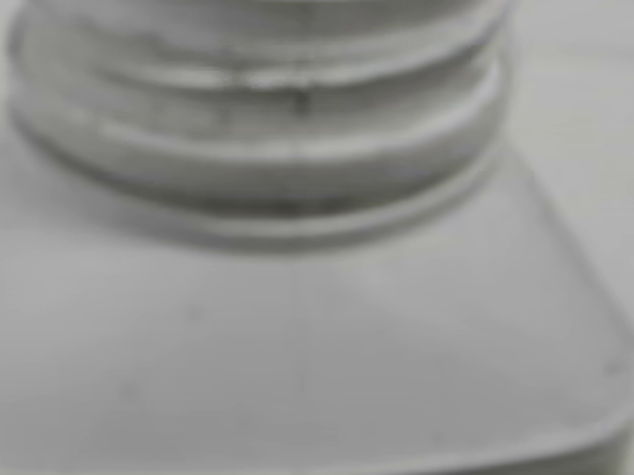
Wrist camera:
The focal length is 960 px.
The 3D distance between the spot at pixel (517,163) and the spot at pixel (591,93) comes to 0.055 m.
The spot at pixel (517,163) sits 0.272 m from the camera.
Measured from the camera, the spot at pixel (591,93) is 0.310 m away.
